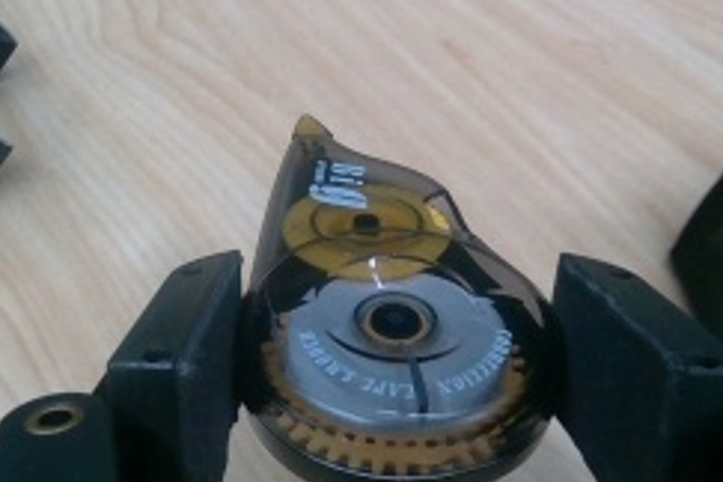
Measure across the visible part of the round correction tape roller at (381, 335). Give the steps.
Actual size ≈ 4.6 cm
Endpoints: (254, 272), (547, 418)
Apparent size = √((547 - 254)² + (418 - 272)²) = 327 px
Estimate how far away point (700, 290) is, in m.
0.204
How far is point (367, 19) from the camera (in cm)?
30.1
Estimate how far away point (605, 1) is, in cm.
32.4
